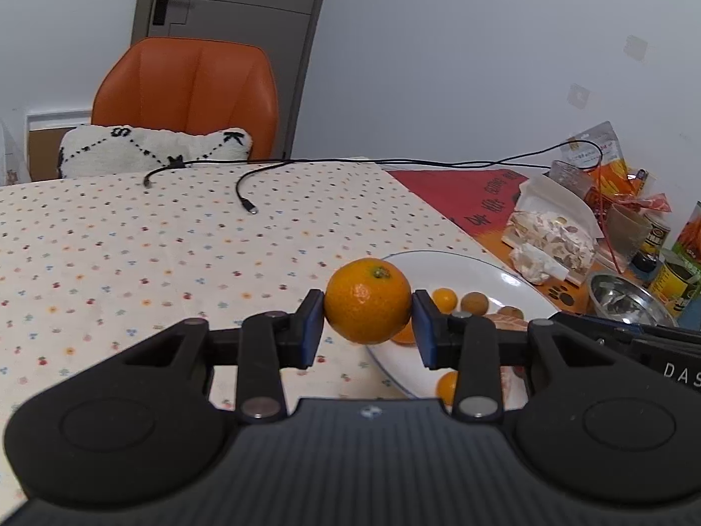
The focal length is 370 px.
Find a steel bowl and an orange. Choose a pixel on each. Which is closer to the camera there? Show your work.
Steel bowl: pixel (618, 299), depth ≈ 39.4 cm
Orange: pixel (369, 296), depth ≈ 13.9 cm
Compare the depths: 13.9 < 39.4
Answer: orange
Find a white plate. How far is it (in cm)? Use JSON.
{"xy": [427, 269], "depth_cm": 36.2}
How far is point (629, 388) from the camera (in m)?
0.06
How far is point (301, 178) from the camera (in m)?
0.56
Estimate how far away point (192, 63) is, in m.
0.81
